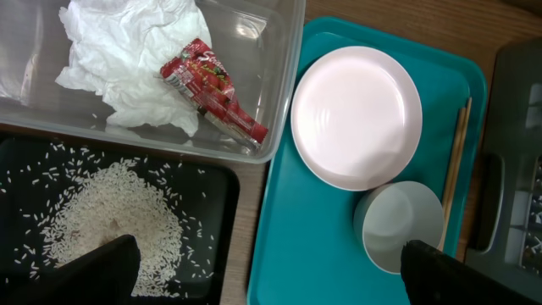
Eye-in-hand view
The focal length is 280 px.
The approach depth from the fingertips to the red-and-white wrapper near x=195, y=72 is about nine inches.
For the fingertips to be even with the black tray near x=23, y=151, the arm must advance eight inches.
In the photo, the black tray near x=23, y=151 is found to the left of the gripper.
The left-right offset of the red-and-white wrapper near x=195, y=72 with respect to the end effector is three inches left.
